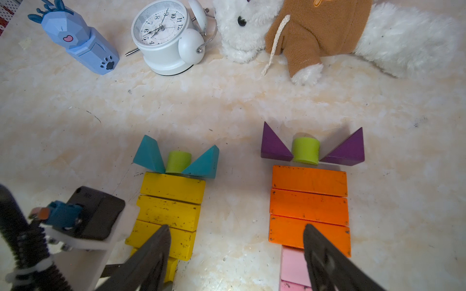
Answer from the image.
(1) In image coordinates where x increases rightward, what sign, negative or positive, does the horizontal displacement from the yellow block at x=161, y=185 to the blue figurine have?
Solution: Negative
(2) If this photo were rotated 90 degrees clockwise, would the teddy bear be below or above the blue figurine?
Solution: Below
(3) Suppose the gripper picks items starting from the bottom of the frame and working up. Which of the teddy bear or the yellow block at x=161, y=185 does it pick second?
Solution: The teddy bear
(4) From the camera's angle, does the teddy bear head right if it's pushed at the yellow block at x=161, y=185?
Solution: No
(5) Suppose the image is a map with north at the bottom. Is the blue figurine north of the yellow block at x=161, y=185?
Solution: No
